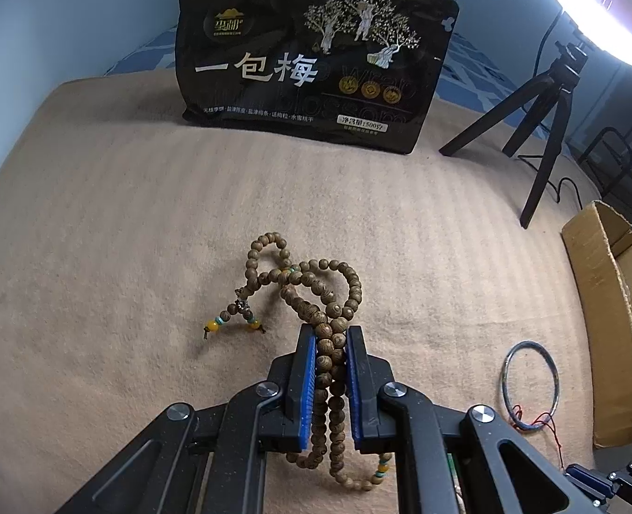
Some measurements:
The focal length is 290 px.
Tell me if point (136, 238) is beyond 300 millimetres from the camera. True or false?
False

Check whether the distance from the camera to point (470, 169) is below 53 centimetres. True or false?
True

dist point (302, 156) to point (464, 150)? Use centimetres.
Straight line: 20.1 centimetres.

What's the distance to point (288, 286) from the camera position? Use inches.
It's about 5.6 inches away.

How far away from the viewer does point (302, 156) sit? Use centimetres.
Roughly 24.0 centimetres from the viewpoint.

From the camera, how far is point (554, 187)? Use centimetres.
About 30.2 centimetres.

